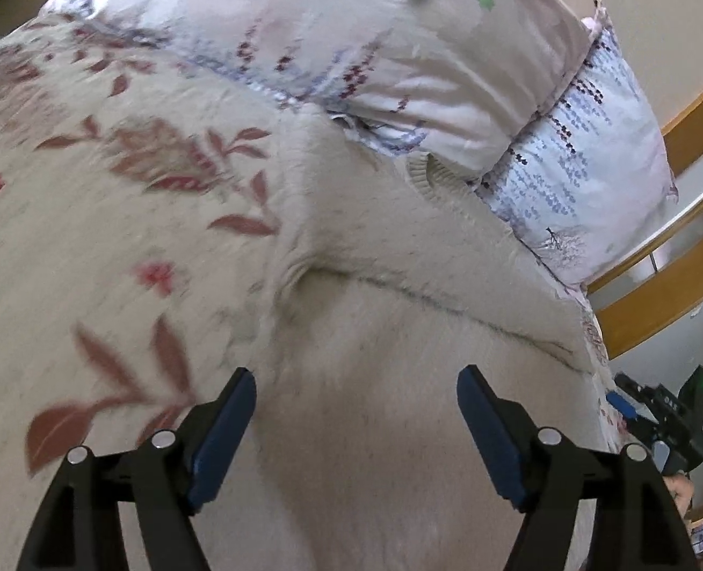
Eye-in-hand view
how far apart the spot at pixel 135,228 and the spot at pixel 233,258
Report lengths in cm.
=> roughly 5.4 centimetres
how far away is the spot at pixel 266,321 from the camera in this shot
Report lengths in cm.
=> roughly 15.3 centimetres
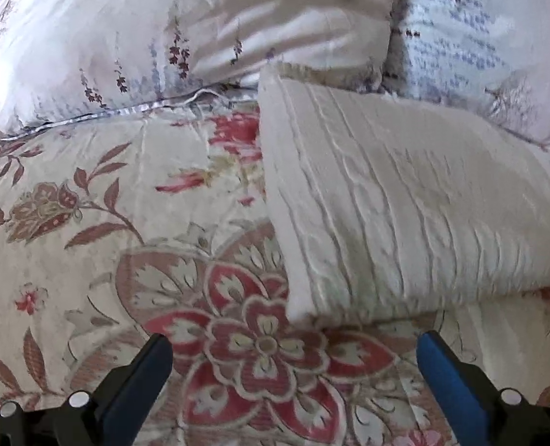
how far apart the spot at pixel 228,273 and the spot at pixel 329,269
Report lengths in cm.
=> roughly 6.1 centimetres
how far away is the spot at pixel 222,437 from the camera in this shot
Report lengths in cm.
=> roughly 9.4 centimetres
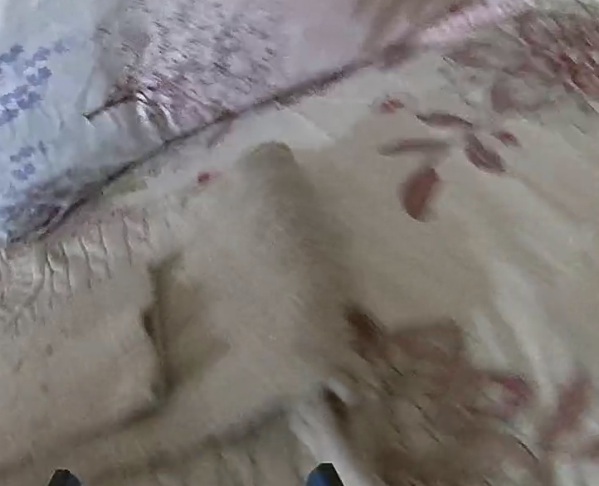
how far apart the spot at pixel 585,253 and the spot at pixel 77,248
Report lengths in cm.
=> roughly 27.6 centimetres
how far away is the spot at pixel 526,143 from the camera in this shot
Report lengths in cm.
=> roughly 23.8 centimetres
